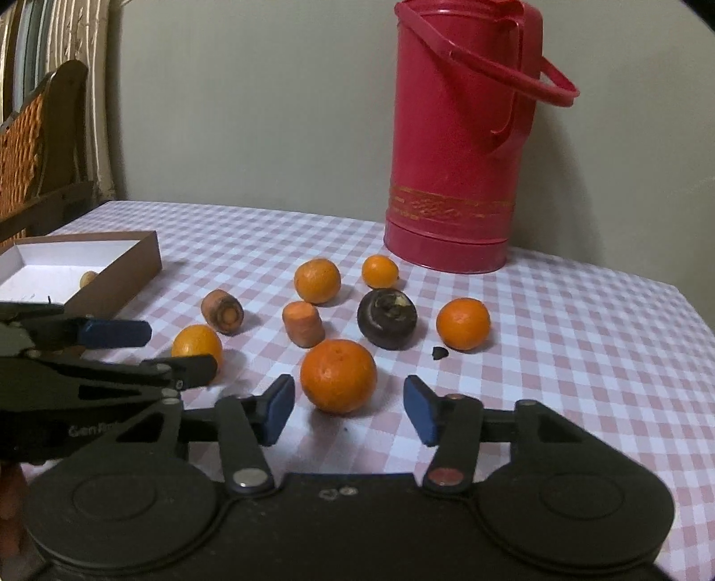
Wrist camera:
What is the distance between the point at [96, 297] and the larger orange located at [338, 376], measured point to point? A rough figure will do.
0.22 meters.
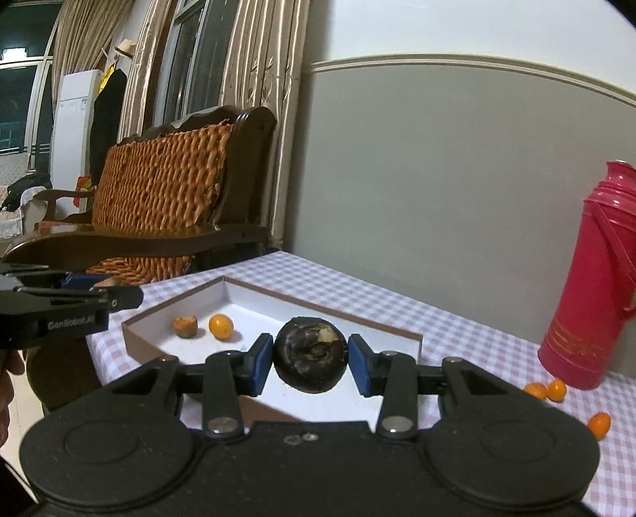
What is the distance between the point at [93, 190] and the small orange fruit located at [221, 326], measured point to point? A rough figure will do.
2.18 meters.
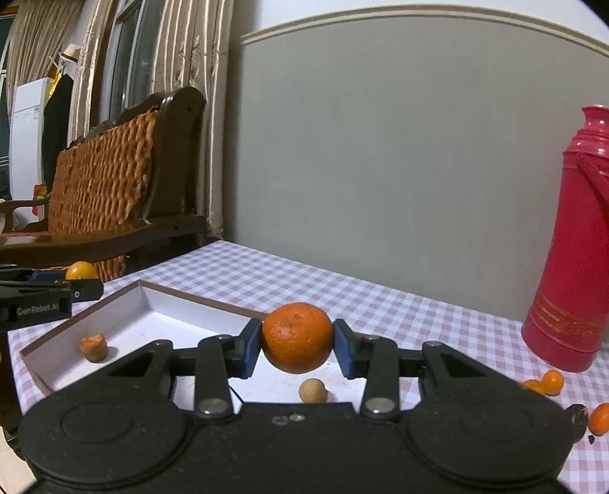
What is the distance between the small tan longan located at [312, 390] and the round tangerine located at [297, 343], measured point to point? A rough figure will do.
0.13 meters.
